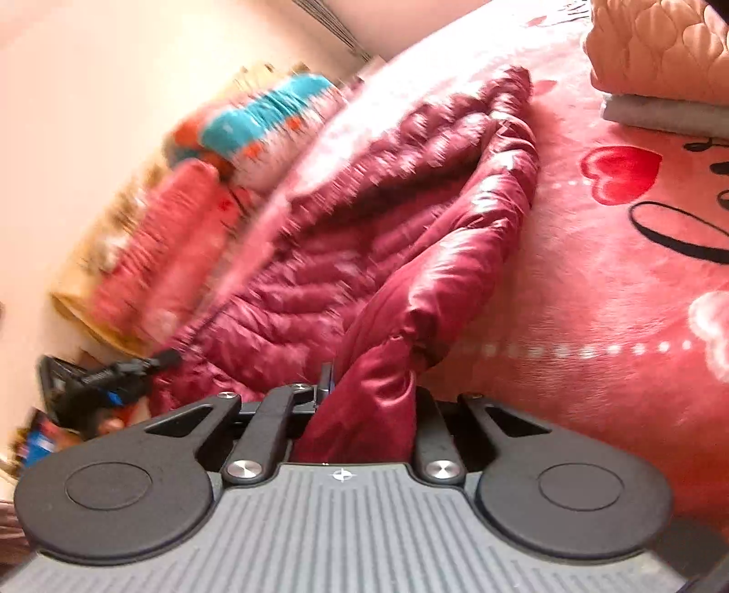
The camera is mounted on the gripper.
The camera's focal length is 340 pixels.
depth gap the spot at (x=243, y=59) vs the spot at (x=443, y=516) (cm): 172
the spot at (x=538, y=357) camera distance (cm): 19
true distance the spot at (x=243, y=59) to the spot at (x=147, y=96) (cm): 77
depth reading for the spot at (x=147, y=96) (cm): 135
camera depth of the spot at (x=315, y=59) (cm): 215
